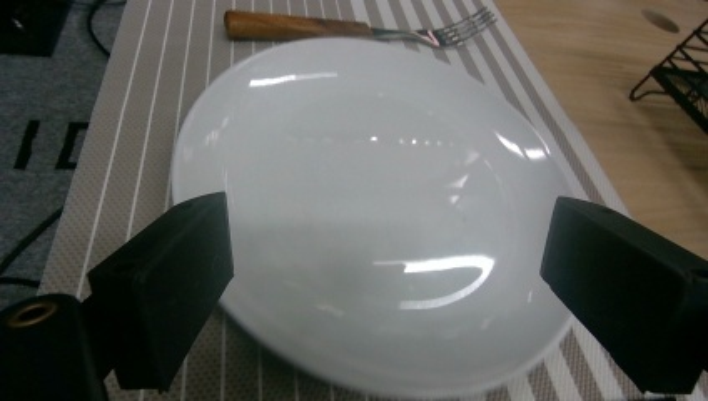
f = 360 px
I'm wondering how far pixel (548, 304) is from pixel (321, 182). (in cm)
Close to 11.8 cm.
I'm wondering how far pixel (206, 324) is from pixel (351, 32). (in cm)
Close to 20.7 cm.
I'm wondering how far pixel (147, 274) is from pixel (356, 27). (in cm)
Close to 23.7 cm.
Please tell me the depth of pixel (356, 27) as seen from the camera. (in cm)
Somewhere near 25.3 cm.
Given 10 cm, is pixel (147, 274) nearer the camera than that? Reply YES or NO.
YES
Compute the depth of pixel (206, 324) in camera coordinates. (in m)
Pixel (206, 324) sits about 0.135 m away.
